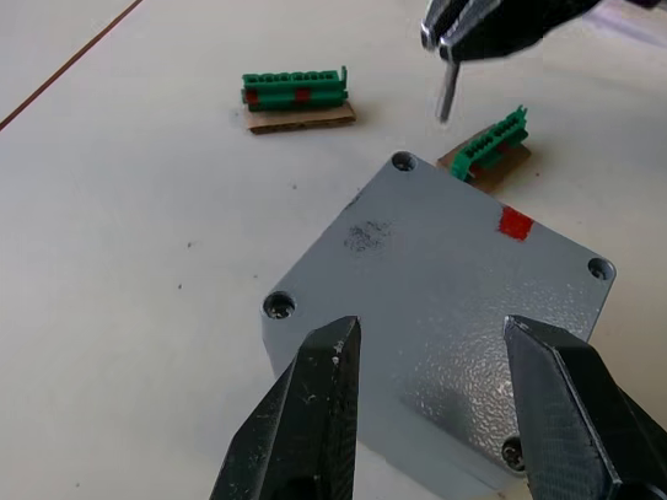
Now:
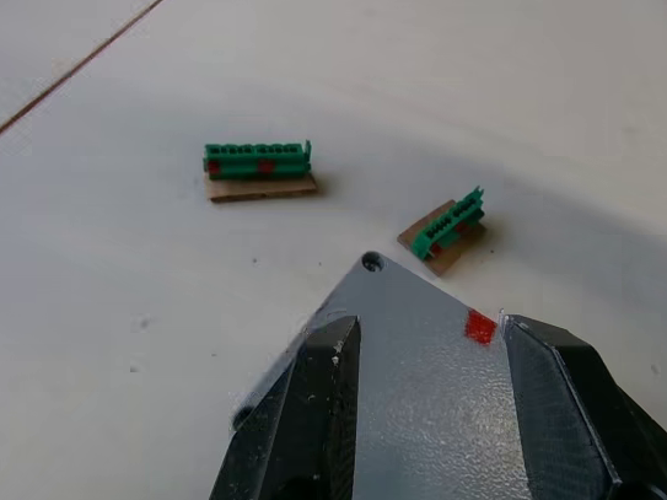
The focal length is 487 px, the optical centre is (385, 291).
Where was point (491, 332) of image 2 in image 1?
[527, 228]
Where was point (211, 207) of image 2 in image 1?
[250, 137]
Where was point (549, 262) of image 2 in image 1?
[599, 183]
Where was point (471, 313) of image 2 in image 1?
[505, 210]
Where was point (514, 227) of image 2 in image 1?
[560, 149]
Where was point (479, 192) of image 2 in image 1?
[522, 111]
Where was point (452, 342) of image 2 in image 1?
[485, 239]
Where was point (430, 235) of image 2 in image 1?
[470, 154]
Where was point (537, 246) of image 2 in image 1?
[586, 167]
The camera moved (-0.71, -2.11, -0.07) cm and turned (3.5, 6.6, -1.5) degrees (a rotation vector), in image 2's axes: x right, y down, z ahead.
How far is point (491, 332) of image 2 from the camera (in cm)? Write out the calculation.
Same point in image 1: (527, 228)
Lens distortion: small
Without the rotation = (527, 228) rotated by (-3.5, -6.6, 1.5) degrees = (468, 262)
Parallax in y = 262 - 332 = -70 px
Pixels from centre = 262 - 291 = -29 px
Depth = (focal length * move down - pixels from centre * move ahead) / parallax = (487 * (-2.11) - (-29) * (-0.07)) / (-70) = (-1027.57 - 2.03) / (-70) = -1029.6 / (-70) = 14.7 cm
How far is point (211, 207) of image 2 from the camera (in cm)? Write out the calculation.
Same point in image 1: (250, 137)
Lens distortion: small
Without the rotation = (250, 137) rotated by (-3.5, -6.6, 1.5) degrees = (194, 160)
Parallax in y = 160 - 207 = -47 px
Pixels from centre = 160 - 291 = -131 px
Depth = (focal length * move down - pixels from centre * move ahead) / parallax = (487 * (-2.11) - (-131) * (-0.07)) / (-47) = (-1027.57 - 9.17) / (-47) = -1036.74 / (-47) = 22.1 cm
